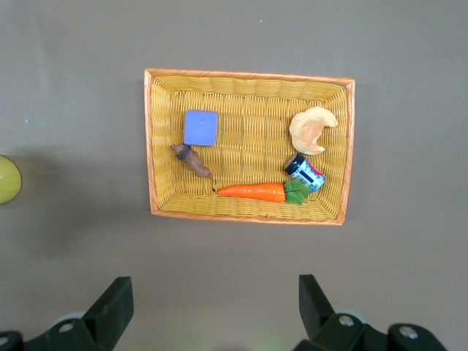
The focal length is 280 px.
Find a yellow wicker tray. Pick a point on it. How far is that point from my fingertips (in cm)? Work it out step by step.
Where the fingertips would meet: at (216, 279), depth ≈ 16.4 cm
Yellow wicker tray: at (157, 146), depth ≈ 56.0 cm
Ahead = object depth - fingertip depth = 56.0 - 16.4 = 39.6 cm
Right of the fingertips ≈ -14.4 cm
Down from the fingertips ≈ -11.9 cm
Distance = √(ahead² + right² + down²) = √(39.6² + (-14.4)² + (-11.9)²) = 43.8 cm
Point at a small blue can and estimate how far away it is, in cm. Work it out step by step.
Pixel: (305, 173)
Edges: (291, 160), (319, 188)
Apparent size = √((319 - 291)² + (188 - 160)²) = 40 px
Real size ≈ 7.9 cm
Distance = focal length × real size / apparent size = 280 × 7.9 / 40 = 55.3 cm
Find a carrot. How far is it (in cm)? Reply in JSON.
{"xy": [252, 191], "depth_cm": 59.8}
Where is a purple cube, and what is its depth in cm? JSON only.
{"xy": [201, 128], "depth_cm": 53.8}
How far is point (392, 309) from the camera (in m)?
0.664
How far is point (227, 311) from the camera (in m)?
0.675
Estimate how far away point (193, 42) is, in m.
0.572
